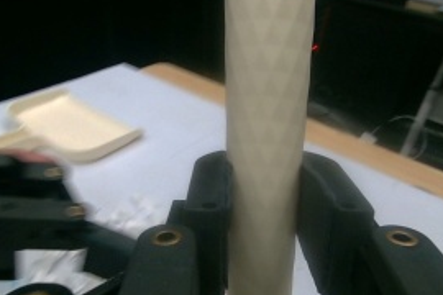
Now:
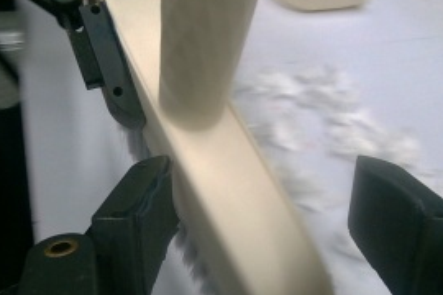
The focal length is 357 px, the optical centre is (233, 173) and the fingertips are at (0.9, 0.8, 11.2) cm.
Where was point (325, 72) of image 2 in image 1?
[132, 206]
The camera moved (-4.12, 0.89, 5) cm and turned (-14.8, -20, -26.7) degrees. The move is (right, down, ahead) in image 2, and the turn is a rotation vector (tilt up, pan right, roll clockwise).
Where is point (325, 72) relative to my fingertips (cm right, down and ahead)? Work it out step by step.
Match in image 1: (132, 206)
Lens distortion: small
With the camera's turn undone = (132, 206) rotated by (14.8, 20, 26.7) degrees = (272, 96)
Disparity in x = 272 - 325 = -53 px
Pixels from centre = 272 - 233 = 39 px
Depth = (focal length * move right - pixels from centre * move ahead) / disparity = (357 * (-4.12) - 39 * 5) / (-53) = (-1470.84 - 195) / (-53) = -1665.84 / (-53) = 31.4 cm
Right of the camera = (x - centre x) * depth / focal length = (325 - 233) * 31.4 / 357 = 8.1 cm
Down from the camera = (y - centre y) * depth / focal length = (72 - 173) * 31.4 / 357 = -8.9 cm
Offset = (right, down, depth) - fingertips = (8.1, -8.9, 31.4) - (0.9, 0.8, 11.2) = (7.2, -9.7, 20.2) cm
If I closed now, would that point be between the fingertips? no
